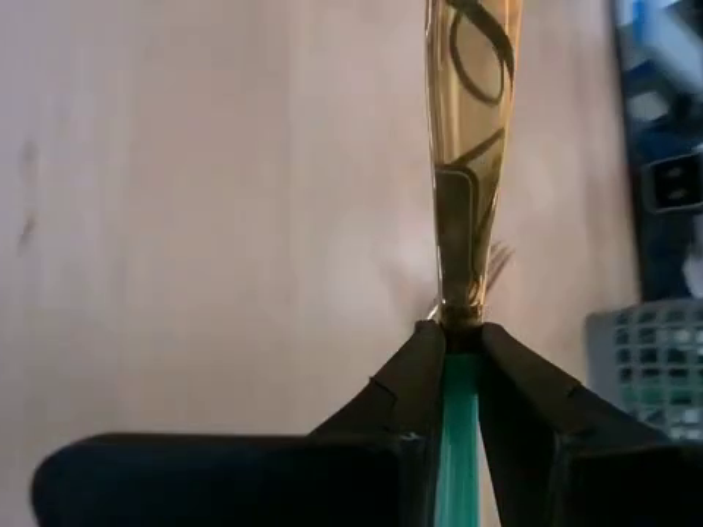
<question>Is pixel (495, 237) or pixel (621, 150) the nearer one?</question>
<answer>pixel (495, 237)</answer>
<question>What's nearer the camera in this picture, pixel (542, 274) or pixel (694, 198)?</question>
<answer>pixel (542, 274)</answer>
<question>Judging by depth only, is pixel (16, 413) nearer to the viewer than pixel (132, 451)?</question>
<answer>no</answer>
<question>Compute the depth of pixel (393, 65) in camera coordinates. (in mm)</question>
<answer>198 mm</answer>
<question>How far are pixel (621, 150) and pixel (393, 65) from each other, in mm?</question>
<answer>282 mm</answer>
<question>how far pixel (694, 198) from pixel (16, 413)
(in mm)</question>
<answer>424 mm</answer>
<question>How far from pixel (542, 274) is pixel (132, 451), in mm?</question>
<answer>254 mm</answer>
